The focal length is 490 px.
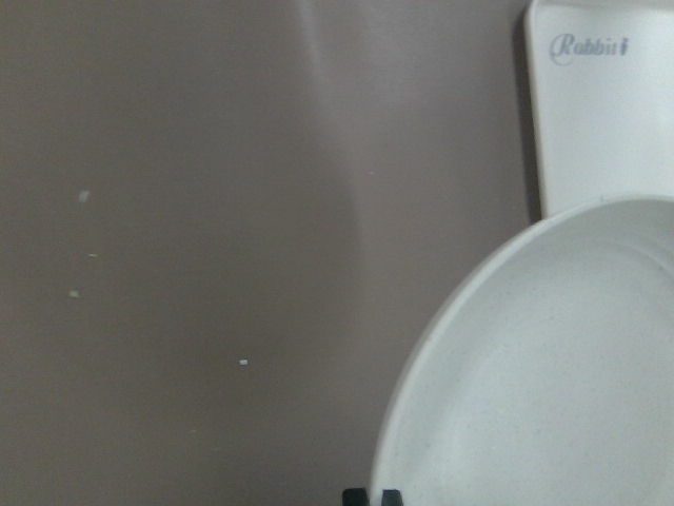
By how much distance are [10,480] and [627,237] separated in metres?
0.34

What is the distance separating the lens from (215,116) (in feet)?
1.05

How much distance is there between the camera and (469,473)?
0.601 feet

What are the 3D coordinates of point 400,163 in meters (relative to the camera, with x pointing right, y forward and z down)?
(0.047, 0.364, -0.068)

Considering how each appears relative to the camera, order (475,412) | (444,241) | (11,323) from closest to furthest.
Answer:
(475,412) → (11,323) → (444,241)

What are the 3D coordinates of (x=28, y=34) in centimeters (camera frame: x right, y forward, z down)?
(-18.2, 28.7, -13.0)

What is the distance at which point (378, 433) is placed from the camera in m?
0.35

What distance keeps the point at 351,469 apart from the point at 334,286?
128 millimetres

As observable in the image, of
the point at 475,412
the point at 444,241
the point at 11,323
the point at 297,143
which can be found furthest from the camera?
the point at 444,241

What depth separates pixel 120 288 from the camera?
0.977ft

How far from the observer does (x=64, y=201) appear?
0.29 meters

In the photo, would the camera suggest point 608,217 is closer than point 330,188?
Yes

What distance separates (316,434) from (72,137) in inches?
9.62

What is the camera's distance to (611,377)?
20.3 centimetres

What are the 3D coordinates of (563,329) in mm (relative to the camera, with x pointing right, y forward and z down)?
(90, 195, 29)

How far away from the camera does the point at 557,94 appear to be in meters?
0.41

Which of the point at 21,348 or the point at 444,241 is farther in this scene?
the point at 444,241

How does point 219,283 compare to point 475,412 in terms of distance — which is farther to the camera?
point 219,283

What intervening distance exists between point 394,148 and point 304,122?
70 millimetres

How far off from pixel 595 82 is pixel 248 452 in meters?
0.41

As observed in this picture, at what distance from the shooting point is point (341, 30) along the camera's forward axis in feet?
1.16

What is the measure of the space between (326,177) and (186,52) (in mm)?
121

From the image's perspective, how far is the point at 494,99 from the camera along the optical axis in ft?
1.29
